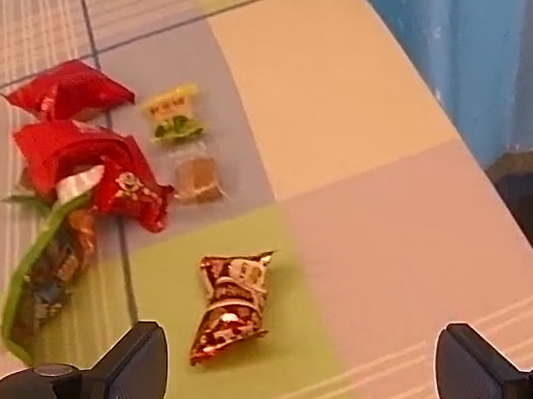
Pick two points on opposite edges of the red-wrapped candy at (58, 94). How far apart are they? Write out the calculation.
Physical size ~ 5.7 cm
Edges: (16, 107), (112, 78)
Apparent size = sqrt((112 - 16)**2 + (107 - 78)**2) = 100 px
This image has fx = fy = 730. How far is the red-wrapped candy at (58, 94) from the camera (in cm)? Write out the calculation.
Depth = focal length * physical size / apparent size = 730 * 5.7 / 100 = 41.6 cm
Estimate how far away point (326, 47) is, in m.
0.428
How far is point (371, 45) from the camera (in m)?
0.424
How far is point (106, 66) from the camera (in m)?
0.442
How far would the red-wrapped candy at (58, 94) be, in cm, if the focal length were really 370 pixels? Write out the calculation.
Depth = focal length * physical size / apparent size = 370 * 5.7 / 100 = 21.1 cm
